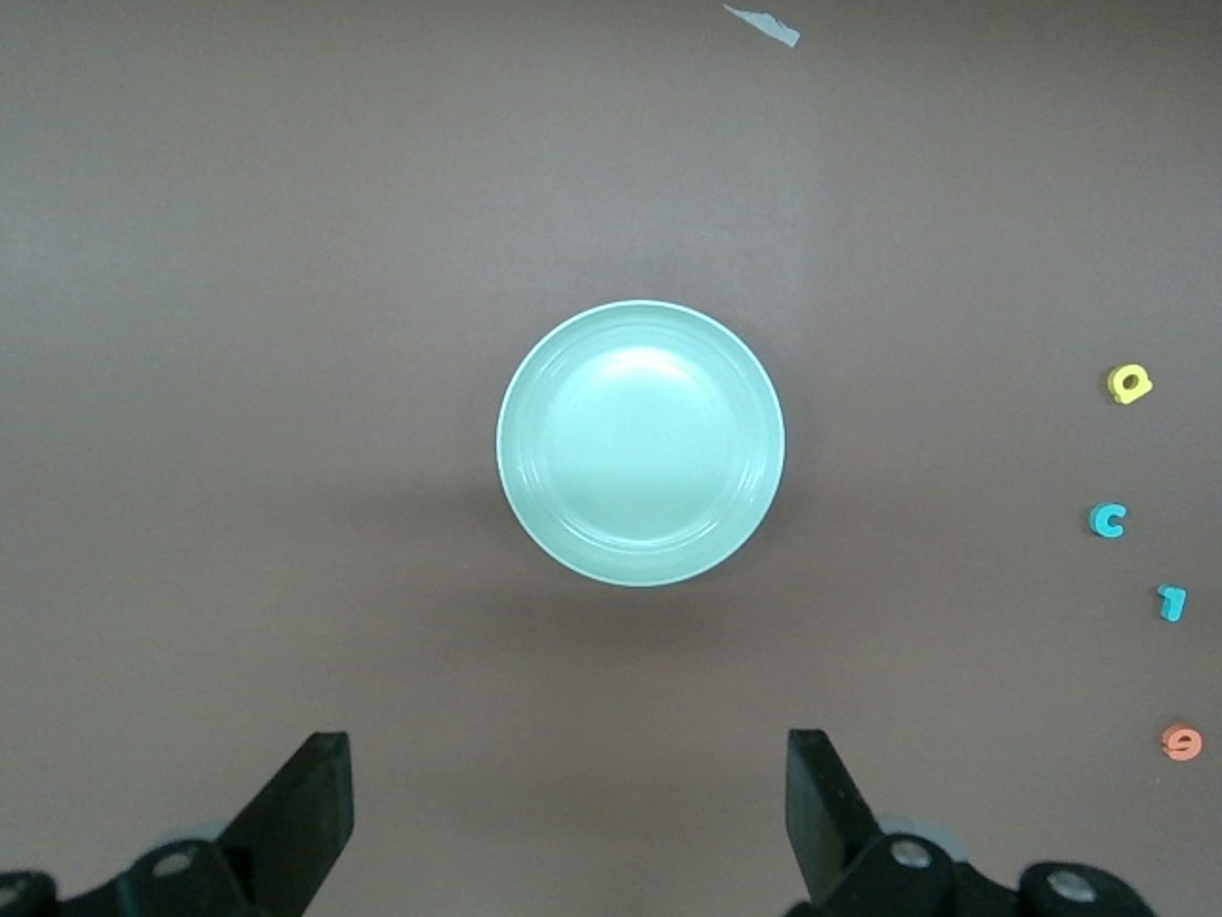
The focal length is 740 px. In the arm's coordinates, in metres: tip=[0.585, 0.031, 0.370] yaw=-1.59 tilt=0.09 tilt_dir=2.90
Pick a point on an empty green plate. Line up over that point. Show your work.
Empty green plate: pixel (640, 440)
Where the gripper would land: (613, 463)
Gap right in the picture ≈ 0.020 m
Gap up in the picture ≈ 0.016 m
Picture right, in the arm's axes = (cos(yaw), sin(yaw)) = (cos(-1.59), sin(-1.59)) = (-0.019, -1.000)
Picture up, in the arm's axes = (-sin(yaw), cos(yaw)) = (1.000, -0.019)
Move = gap right × picture right + gap up × picture up = 0.020 × (-0.019, -1.000) + 0.016 × (1.000, -0.019) = (0.016, -0.020) m
New position = tip + move = (0.585, 0.031) + (0.016, -0.020) = (0.601, 0.011) m
Distance to move = √(0.016² + (-0.020)²) = 0.026 m
Lined up to begin with (within 0.02 m)? 0.026 ≥ 0.02, so no
